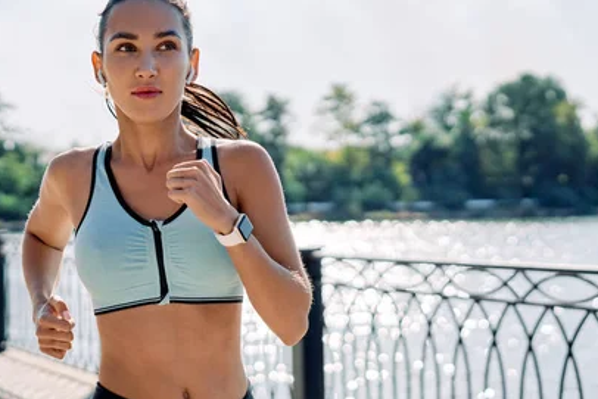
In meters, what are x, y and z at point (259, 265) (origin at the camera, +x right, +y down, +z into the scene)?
(-0.07, 0.11, 1.51)

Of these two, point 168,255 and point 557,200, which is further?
point 557,200

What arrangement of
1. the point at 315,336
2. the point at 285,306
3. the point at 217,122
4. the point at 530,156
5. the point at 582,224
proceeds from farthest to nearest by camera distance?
the point at 530,156 → the point at 582,224 → the point at 315,336 → the point at 217,122 → the point at 285,306

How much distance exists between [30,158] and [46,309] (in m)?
69.1

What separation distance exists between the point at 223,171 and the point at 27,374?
5931 mm

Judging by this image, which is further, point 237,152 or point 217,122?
point 217,122

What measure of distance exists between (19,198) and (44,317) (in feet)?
210

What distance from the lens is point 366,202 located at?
76476 mm

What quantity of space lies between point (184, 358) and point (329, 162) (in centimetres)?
7686

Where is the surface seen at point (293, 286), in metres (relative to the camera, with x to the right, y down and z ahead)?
(-0.01, 0.16, 1.57)

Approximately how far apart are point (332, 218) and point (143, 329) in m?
74.8

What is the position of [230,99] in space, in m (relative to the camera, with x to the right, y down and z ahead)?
(-5.96, -8.70, 76.16)

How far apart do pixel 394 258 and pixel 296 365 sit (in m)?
0.81

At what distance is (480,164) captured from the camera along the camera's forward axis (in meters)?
79.9

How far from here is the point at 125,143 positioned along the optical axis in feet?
5.94

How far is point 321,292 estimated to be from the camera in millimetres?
4910

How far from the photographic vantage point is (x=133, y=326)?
1.69 m

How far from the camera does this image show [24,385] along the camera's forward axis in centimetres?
664

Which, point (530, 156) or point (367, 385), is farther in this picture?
point (530, 156)

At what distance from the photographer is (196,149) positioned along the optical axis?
1.77 m

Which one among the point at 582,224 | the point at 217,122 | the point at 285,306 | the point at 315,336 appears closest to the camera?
the point at 285,306

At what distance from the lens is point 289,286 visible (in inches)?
61.4

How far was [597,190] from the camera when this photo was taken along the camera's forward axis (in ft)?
266
